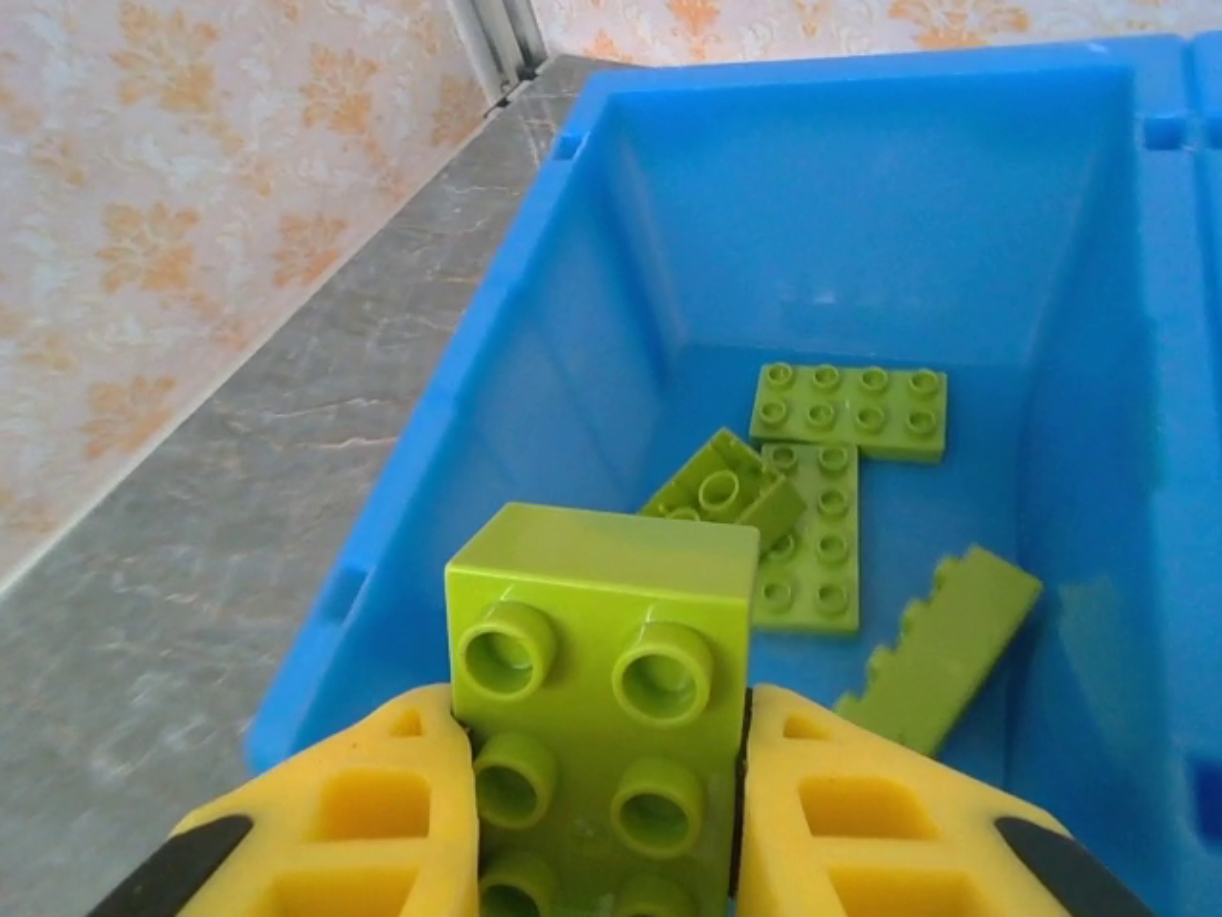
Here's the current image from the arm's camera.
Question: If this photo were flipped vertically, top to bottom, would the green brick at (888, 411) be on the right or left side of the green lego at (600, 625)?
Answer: Right

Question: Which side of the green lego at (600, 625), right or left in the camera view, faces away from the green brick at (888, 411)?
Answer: Left

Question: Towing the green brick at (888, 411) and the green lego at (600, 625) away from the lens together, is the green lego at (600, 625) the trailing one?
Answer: Yes

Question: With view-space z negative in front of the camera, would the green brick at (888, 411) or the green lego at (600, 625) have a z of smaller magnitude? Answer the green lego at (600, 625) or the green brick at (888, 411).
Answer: The green lego

